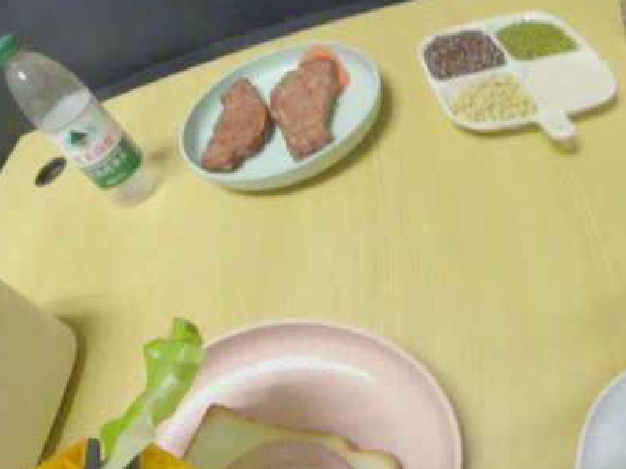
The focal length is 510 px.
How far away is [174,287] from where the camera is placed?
40.6 centimetres

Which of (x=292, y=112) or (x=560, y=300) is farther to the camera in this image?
(x=292, y=112)

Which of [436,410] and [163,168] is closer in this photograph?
[436,410]

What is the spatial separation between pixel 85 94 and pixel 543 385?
0.447 m

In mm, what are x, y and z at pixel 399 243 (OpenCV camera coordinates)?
(63, 7, 370)

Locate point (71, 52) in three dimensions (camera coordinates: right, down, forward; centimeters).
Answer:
(-35.8, -33.8, 69.9)

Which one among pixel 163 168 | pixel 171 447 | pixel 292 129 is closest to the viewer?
pixel 171 447

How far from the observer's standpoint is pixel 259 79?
1.824ft

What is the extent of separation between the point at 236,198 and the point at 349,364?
0.224m

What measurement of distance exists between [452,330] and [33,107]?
15.54 inches

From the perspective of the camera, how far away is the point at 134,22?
2.204 ft

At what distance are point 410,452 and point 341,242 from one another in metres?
0.187

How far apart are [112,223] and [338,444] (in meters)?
0.359

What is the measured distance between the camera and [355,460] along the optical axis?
0.246 m

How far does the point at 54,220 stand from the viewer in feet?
1.769

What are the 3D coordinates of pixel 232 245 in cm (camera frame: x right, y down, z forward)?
(-6.6, 1.0, 42.1)

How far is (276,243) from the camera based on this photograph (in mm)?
407

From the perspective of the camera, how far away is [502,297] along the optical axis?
12.38 inches

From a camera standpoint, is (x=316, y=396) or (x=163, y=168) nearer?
(x=316, y=396)

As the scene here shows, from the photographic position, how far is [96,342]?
387 mm

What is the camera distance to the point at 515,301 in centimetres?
30.9

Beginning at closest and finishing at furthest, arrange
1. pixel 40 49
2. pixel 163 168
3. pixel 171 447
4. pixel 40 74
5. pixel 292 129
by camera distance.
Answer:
pixel 171 447, pixel 40 74, pixel 292 129, pixel 163 168, pixel 40 49

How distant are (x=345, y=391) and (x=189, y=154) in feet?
1.007
